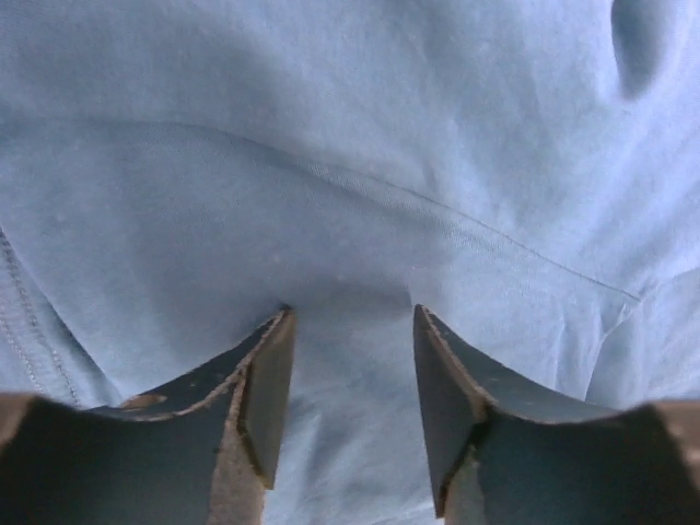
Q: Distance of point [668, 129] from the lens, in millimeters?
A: Its depth is about 154 mm.
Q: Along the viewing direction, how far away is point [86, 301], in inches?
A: Somewhere near 5.1 in.
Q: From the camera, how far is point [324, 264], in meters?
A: Maybe 0.146 m.
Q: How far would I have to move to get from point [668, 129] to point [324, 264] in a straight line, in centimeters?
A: Estimated: 13.4 cm.
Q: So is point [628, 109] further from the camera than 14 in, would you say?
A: No
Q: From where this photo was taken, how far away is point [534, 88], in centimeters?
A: I'd estimate 12.9 cm.
